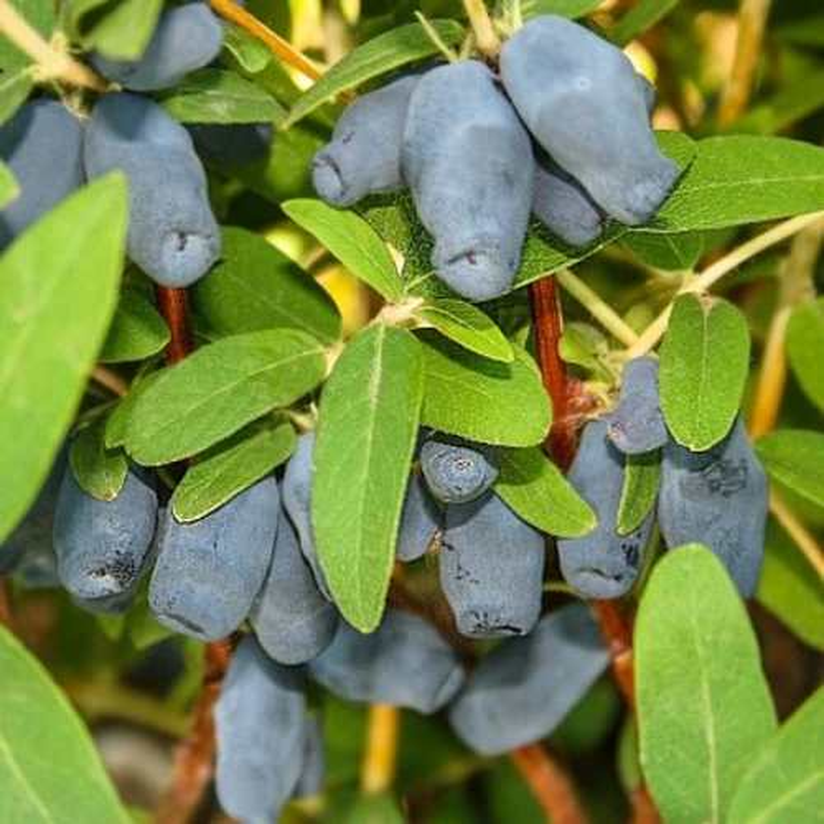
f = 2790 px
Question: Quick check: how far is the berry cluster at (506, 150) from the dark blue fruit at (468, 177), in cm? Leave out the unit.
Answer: 0.5

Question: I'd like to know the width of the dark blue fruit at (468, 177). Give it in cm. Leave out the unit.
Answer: 1.2

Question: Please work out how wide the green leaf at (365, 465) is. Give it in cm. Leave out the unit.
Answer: 0.9

